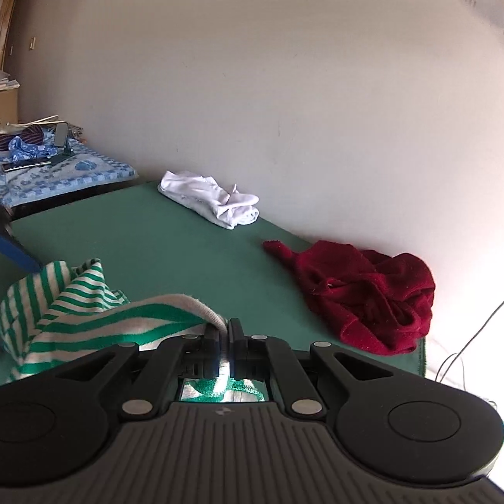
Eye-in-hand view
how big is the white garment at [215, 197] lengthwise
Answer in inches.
Estimated 10.4in.
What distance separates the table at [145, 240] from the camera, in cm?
Maybe 54.9cm.
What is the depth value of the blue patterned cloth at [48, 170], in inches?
Somewhere near 29.7in.
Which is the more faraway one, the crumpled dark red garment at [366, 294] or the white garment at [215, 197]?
The white garment is farther.
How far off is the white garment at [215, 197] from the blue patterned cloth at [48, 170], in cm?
Somewhere around 52.9cm.
